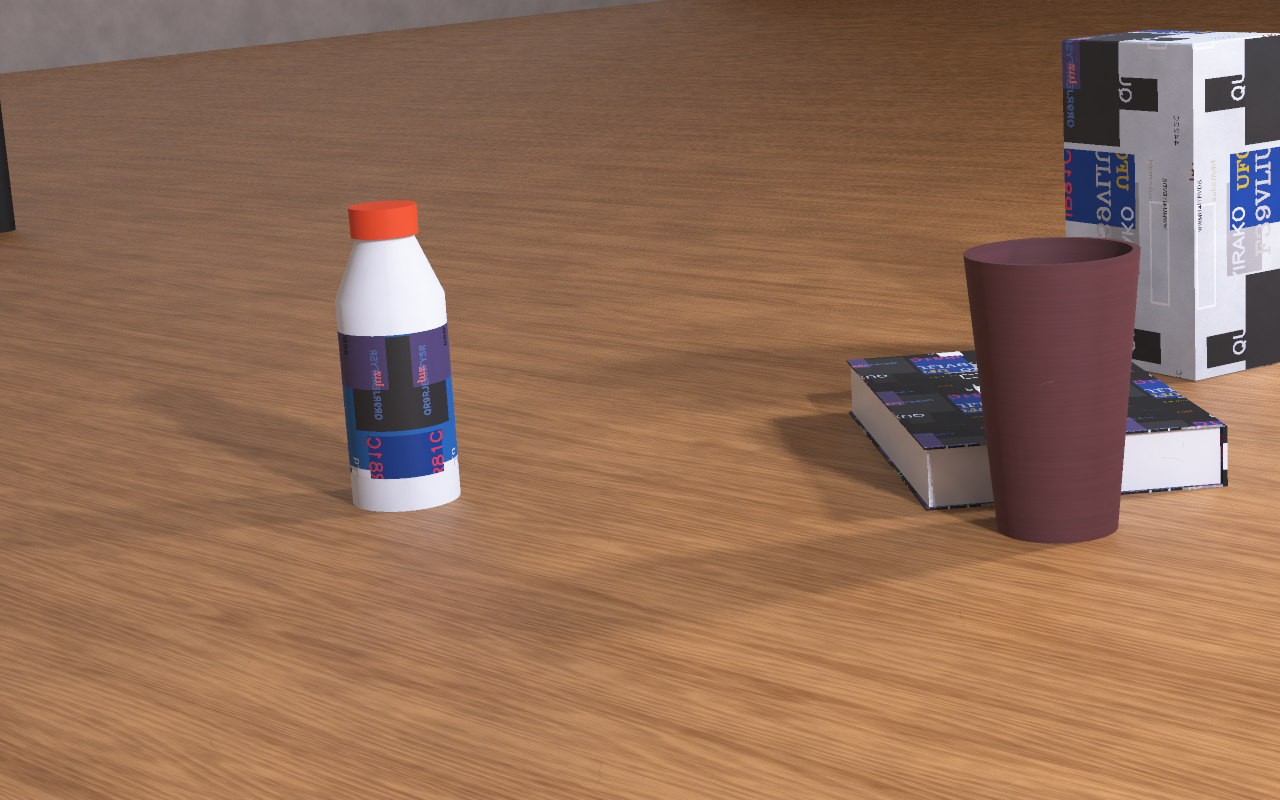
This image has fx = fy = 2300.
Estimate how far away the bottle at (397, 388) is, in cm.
101.6
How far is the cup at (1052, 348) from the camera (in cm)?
95.5
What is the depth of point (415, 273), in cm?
100.6
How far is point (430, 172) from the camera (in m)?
2.288
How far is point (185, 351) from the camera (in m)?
1.425
